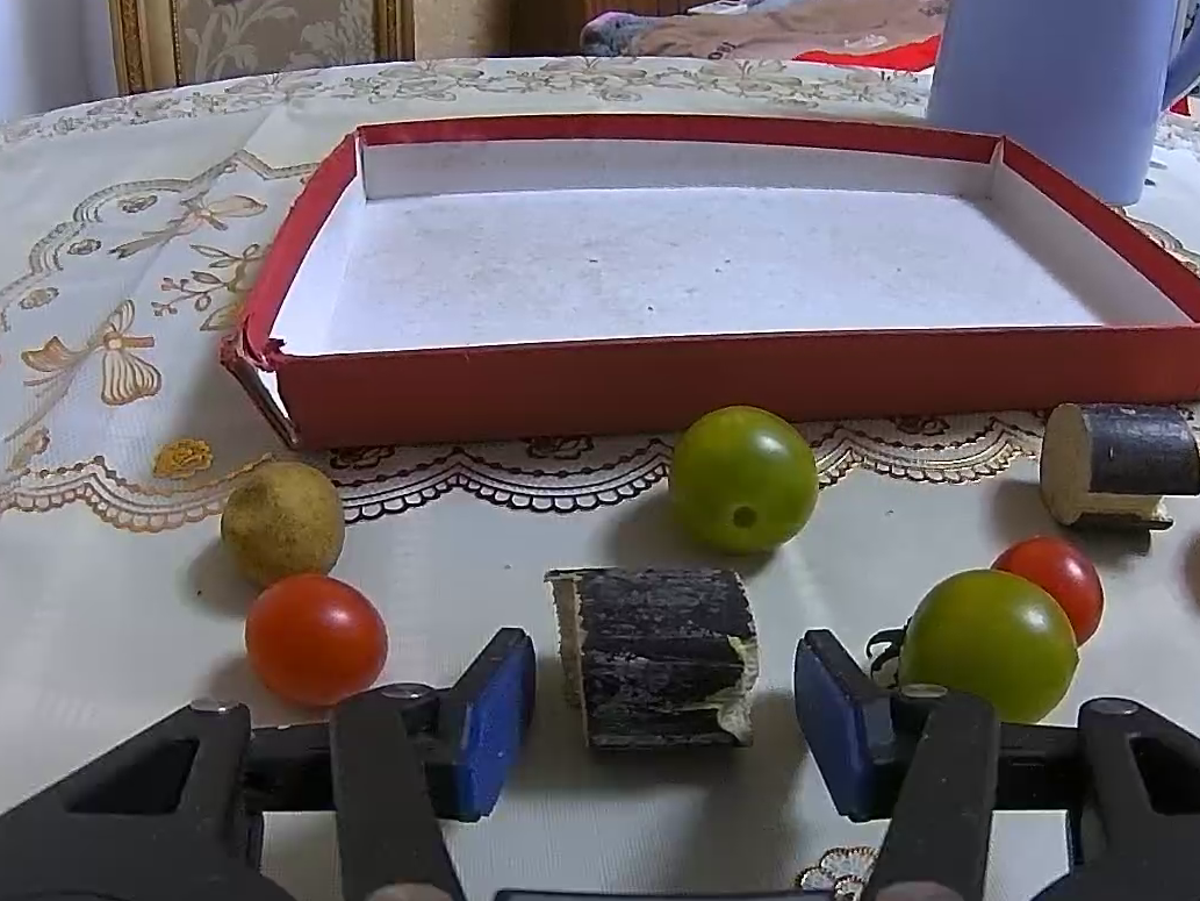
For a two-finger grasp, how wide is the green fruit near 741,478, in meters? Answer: 0.033
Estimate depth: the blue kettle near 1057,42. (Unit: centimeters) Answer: 42.5
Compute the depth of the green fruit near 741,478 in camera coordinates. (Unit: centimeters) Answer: 19.2
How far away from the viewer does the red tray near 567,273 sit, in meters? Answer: 0.316
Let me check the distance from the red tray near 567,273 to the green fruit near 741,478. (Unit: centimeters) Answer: 15.2
